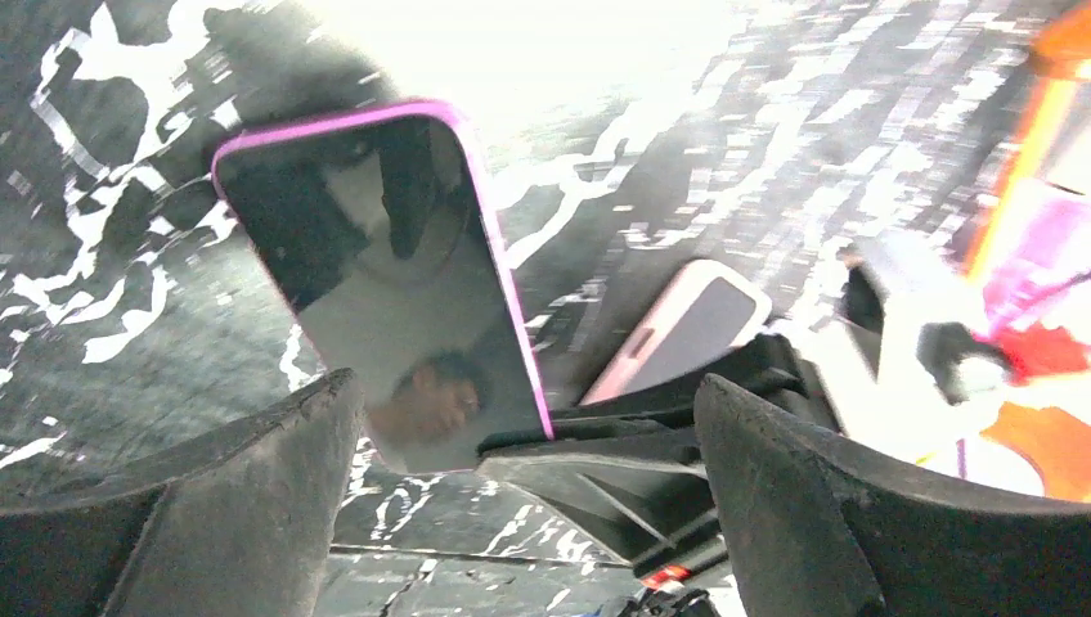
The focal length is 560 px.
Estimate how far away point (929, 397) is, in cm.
17.7
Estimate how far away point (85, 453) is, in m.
0.180
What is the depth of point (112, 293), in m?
0.157
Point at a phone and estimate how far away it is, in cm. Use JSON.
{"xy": [346, 187], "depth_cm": 14.6}
